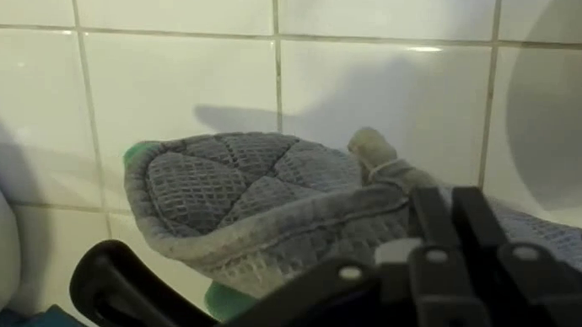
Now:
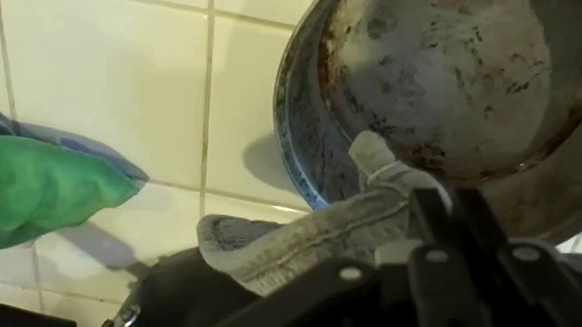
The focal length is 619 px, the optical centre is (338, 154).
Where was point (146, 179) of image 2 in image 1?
hidden
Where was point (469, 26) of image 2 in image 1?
out of view
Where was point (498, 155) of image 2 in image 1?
out of view
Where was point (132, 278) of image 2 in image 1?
out of view
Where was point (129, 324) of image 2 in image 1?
out of view
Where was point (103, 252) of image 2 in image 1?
hidden
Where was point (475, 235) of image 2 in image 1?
on the gripper
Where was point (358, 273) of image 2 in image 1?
on the gripper
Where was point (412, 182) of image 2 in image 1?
on the gripper
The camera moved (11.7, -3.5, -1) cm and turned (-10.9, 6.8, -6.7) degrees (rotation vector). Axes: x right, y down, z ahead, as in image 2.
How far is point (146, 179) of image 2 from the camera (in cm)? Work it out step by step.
Match in image 1: hidden, so can't triangulate
Estimated depth ≈ 37.5 cm
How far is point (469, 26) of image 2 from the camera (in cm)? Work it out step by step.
Match in image 1: out of view, so can't triangulate
Estimated depth ≈ 30.4 cm
